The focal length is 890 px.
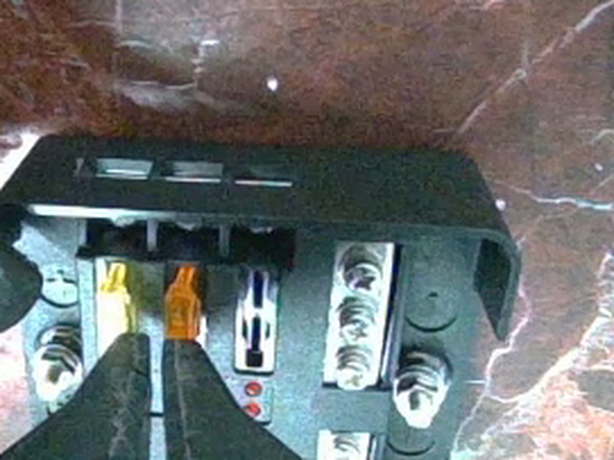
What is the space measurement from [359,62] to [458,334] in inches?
2.13

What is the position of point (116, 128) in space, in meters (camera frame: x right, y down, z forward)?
(-0.036, -0.019, 0.167)

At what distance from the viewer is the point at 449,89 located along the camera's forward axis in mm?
164

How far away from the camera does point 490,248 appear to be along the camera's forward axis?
0.15m

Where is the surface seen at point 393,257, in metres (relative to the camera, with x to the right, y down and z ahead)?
(0.014, 0.005, 0.156)

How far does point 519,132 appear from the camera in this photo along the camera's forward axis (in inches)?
6.61

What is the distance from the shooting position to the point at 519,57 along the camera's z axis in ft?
0.53

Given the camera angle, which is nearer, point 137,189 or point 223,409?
point 223,409

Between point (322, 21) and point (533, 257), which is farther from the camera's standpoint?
point (533, 257)

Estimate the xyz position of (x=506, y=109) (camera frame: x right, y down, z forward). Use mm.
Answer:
(35, -21, 166)

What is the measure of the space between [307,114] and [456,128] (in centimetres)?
2.7

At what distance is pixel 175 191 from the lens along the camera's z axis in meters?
0.15

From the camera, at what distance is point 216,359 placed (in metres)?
0.16

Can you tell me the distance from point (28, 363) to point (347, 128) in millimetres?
76

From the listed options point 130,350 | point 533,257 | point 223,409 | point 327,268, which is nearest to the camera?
point 223,409

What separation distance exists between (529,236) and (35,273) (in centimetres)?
9.3

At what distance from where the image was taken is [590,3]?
15.7 centimetres

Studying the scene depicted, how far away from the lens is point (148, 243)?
0.15 m

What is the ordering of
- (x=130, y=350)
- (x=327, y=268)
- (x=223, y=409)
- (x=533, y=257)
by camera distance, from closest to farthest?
(x=223, y=409) → (x=130, y=350) → (x=327, y=268) → (x=533, y=257)

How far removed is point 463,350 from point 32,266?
0.08 metres

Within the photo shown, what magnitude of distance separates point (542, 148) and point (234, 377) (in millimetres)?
69

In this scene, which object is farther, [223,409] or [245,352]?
[245,352]

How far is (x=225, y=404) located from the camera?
0.11 metres
